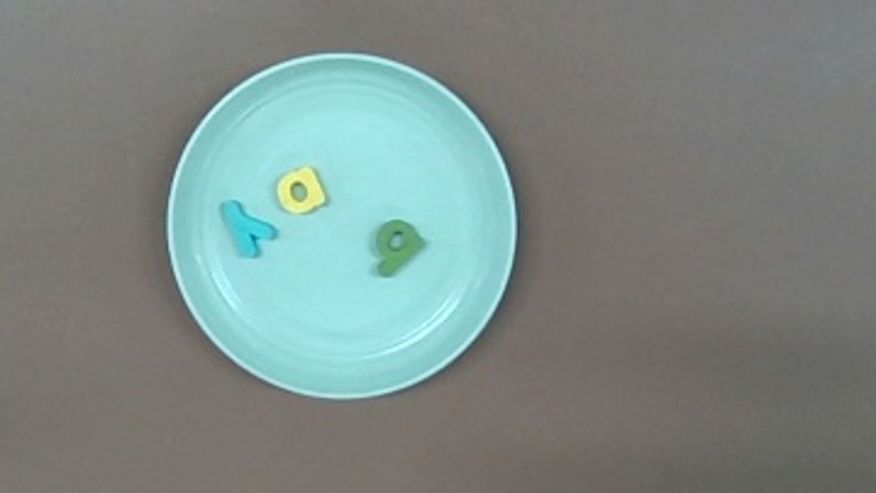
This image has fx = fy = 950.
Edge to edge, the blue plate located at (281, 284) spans 20 centimetres.
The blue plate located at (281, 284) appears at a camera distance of 57 centimetres.
